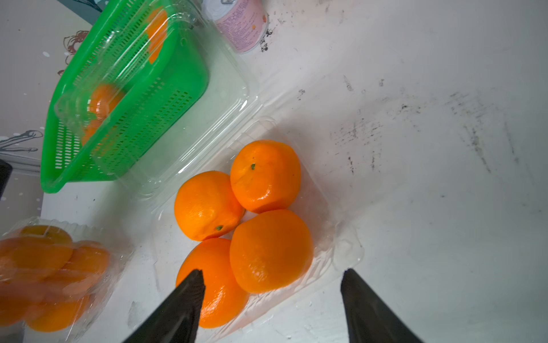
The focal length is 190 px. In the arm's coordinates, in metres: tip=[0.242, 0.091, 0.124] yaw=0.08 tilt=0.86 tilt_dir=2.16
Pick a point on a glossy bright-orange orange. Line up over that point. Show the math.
Glossy bright-orange orange: pixel (225, 298)
Where the gripper would land: (330, 252)
Gap right in the picture ≈ -0.081 m
Gap up in the picture ≈ -0.036 m
Picture right, in the arm's axes = (cos(yaw), sin(yaw)) = (cos(0.08), sin(0.08)) = (0.997, 0.080)
Picture up, in the arm's axes = (-sin(yaw), cos(yaw)) = (-0.080, 0.997)
Move = gap right · picture right + gap up · picture up = -0.081 · (0.997, 0.080) + (-0.036) · (-0.080, 0.997) = (-0.078, -0.042) m
New position = tip + move = (0.242, 0.091) + (-0.078, -0.042) = (0.164, 0.049) m
Distance to move = √((-0.078)² + (-0.042)²) = 0.089 m
Lined up before moving (within 0.02 m)? 0.089 ≥ 0.02, so no
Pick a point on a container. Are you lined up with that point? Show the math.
Container: pixel (54, 287)
Where the gripper would land: (330, 252)
Gap right in the picture ≈ -0.382 m
Gap up in the picture ≈ -0.063 m
Picture right, in the arm's axes = (cos(yaw), sin(yaw)) = (cos(0.08), sin(0.08)) = (0.997, 0.080)
Picture up, in the arm's axes = (-sin(yaw), cos(yaw)) = (-0.080, 0.997)
Move = gap right · picture right + gap up · picture up = -0.382 · (0.997, 0.080) + (-0.063) · (-0.080, 0.997) = (-0.376, -0.093) m
New position = tip + move = (0.242, 0.091) + (-0.376, -0.093) = (-0.134, -0.002) m
Distance to move = √((-0.376)² + (-0.093)²) = 0.387 m
Lined up (within 0.02 m)? 0.387 ≥ 0.02, so no
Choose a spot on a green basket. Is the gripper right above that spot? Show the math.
Green basket: pixel (164, 86)
Where the gripper would land: (330, 252)
Gap right in the picture ≈ -0.203 m
Gap up in the picture ≈ 0.201 m
Picture right, in the arm's axes = (cos(yaw), sin(yaw)) = (cos(0.08), sin(0.08)) = (0.997, 0.080)
Picture up, in the arm's axes = (-sin(yaw), cos(yaw)) = (-0.080, 0.997)
Move = gap right · picture right + gap up · picture up = -0.203 · (0.997, 0.080) + 0.201 · (-0.080, 0.997) = (-0.218, 0.184) m
New position = tip + move = (0.242, 0.091) + (-0.218, 0.184) = (0.024, 0.275) m
Distance to move = √((-0.218)² + 0.184²) = 0.285 m
Lined up (within 0.02 m)? 0.285 ≥ 0.02, so no
